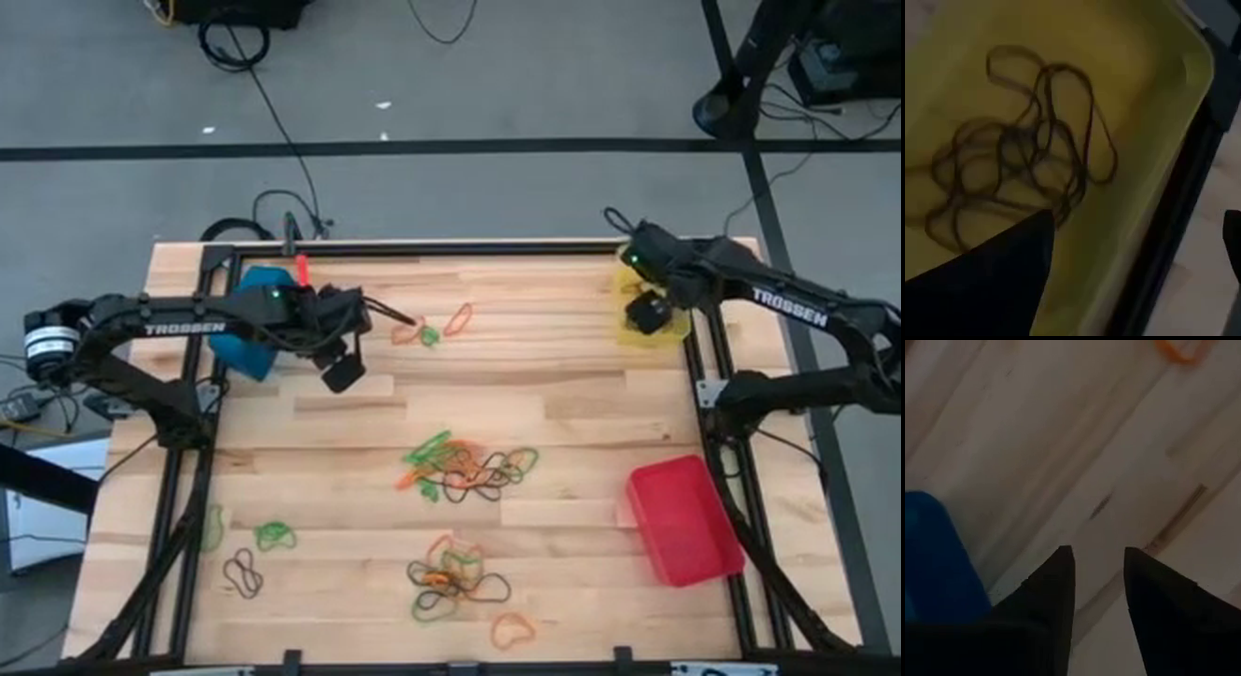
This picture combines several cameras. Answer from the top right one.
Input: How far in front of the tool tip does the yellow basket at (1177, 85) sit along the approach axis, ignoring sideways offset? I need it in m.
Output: 0.111 metres
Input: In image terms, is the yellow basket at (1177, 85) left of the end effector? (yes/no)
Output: no
